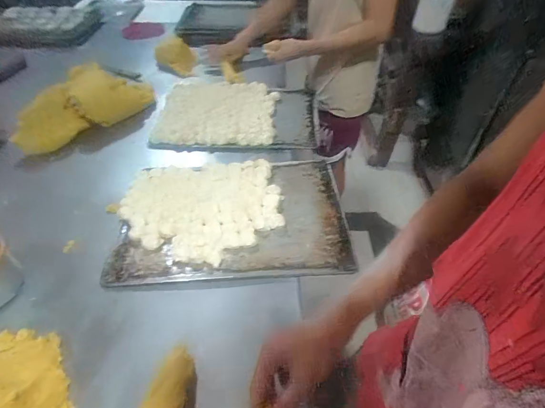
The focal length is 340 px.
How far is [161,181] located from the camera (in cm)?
75.7

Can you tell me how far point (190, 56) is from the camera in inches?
48.56

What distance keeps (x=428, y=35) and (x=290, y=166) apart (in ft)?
4.44

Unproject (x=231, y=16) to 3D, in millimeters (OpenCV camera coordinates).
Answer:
(-216, -984, 1766)

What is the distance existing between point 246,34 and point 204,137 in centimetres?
61.6

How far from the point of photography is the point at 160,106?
39.94 inches

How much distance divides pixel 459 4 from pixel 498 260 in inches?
74.42

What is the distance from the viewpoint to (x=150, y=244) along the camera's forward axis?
64.2cm

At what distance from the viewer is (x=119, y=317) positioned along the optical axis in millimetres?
551

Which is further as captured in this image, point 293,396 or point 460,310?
point 293,396

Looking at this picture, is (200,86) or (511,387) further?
(200,86)

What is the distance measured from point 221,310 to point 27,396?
0.27m

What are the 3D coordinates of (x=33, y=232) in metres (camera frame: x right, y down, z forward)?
(-0.486, 0.058, 0.685)

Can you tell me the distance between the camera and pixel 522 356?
21.0cm

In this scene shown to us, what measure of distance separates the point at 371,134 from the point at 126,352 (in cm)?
169.2

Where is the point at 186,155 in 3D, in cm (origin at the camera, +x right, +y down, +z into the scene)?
(-22.3, -12.8, 87.9)

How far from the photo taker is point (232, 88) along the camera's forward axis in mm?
1050

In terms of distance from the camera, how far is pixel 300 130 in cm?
92.0

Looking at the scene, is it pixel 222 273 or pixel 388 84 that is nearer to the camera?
pixel 222 273

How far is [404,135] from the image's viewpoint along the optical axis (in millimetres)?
2048

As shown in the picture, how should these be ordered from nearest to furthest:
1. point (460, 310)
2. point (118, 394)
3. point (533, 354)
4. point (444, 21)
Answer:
point (533, 354) → point (460, 310) → point (118, 394) → point (444, 21)

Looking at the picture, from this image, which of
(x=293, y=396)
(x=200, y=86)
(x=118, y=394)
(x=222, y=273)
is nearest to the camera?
(x=293, y=396)
